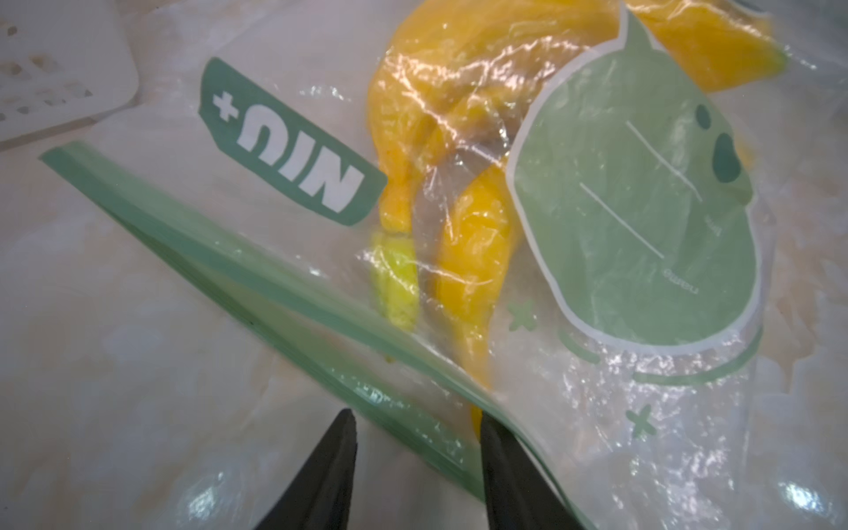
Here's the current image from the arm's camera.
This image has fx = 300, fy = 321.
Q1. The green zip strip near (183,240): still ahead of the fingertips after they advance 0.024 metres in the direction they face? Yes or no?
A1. Yes.

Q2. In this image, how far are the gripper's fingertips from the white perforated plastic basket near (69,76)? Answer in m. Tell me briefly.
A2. Approximately 0.196 metres.

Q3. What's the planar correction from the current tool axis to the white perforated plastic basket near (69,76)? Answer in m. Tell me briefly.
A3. Go 0.149 metres to the left and 0.096 metres up.

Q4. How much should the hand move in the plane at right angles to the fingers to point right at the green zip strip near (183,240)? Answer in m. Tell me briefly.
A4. Go 0.102 metres to the left and 0.036 metres up.

